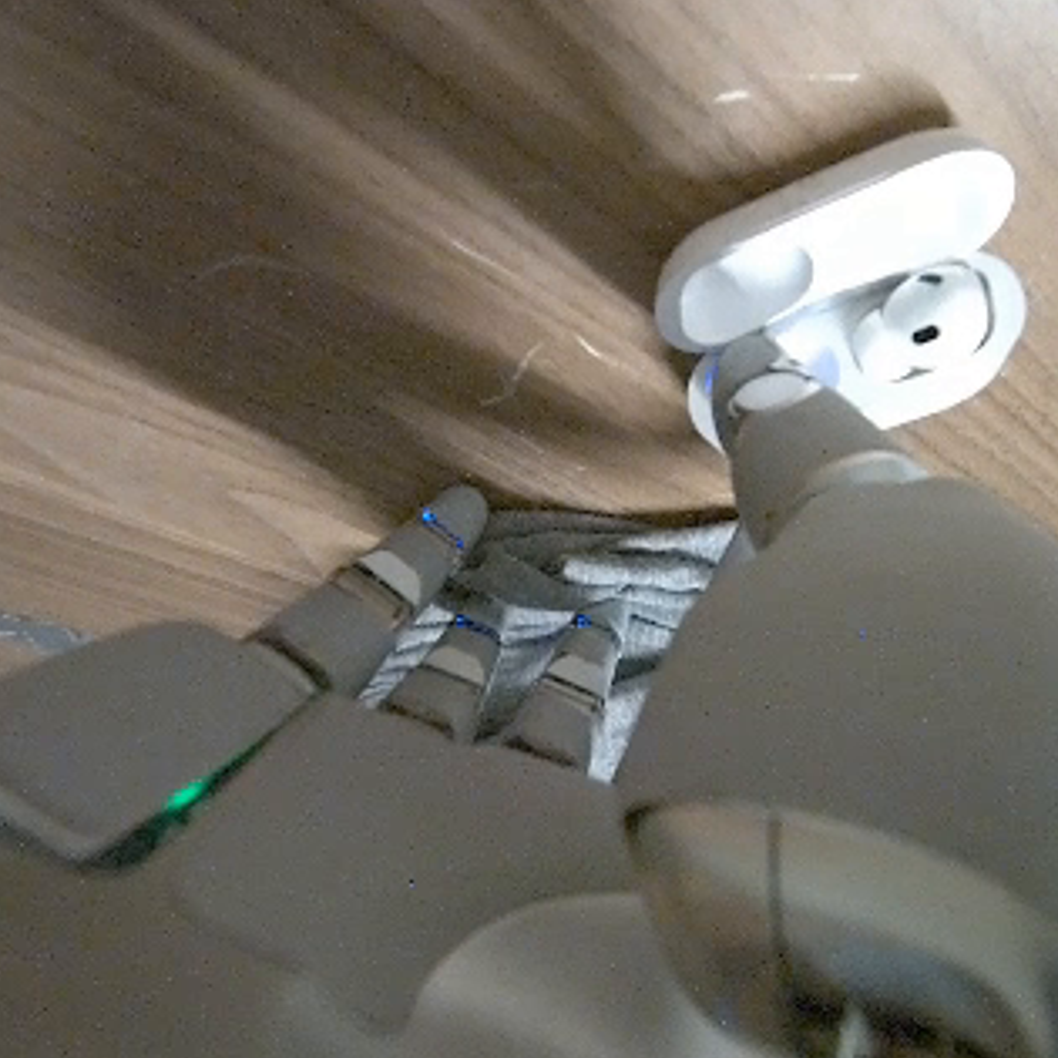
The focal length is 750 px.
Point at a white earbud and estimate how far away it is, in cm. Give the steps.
Location: (932, 320)
Opposite edges: (907, 281), (935, 367)
Size in pixels = √((935 - 907)² + (367 - 281)²) = 90 px
Real size ≈ 1.7 cm
Depth = focal length × real size / size in pixels = 750 × 1.7 / 90 = 14.2 cm
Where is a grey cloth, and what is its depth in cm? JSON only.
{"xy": [559, 562], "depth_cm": 18.3}
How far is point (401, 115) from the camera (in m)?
0.115
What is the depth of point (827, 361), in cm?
13.8
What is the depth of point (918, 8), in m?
0.106
